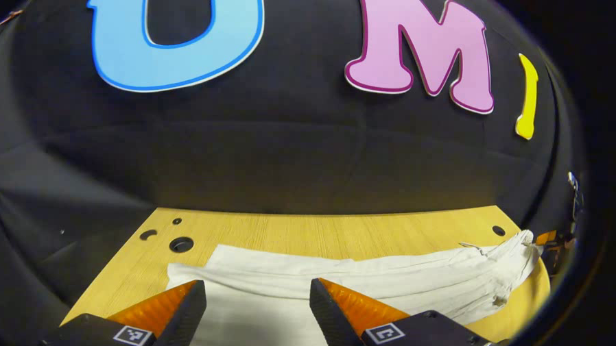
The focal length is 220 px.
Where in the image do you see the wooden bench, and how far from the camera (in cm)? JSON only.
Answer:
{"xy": [298, 236], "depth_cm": 43.9}

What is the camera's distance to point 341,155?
386mm

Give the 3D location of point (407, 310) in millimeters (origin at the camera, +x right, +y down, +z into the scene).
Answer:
(179, 238, 262)

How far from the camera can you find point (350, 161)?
396mm

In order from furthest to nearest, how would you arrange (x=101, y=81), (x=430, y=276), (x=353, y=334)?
1. (x=430, y=276)
2. (x=101, y=81)
3. (x=353, y=334)

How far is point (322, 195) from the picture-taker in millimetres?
453

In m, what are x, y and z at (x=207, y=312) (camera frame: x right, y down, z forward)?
(-0.135, 0.235, 0.238)

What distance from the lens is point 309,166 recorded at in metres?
0.40

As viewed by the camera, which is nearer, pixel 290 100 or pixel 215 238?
pixel 290 100

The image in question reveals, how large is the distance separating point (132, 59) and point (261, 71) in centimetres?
20.7

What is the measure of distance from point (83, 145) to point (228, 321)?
488mm

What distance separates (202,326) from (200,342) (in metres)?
0.03

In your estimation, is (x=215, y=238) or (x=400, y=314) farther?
(x=215, y=238)

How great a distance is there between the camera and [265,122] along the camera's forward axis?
0.33 metres

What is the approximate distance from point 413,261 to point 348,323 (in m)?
0.36

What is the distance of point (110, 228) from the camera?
0.39 m

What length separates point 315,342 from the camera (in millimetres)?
212

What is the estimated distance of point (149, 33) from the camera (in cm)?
19.7
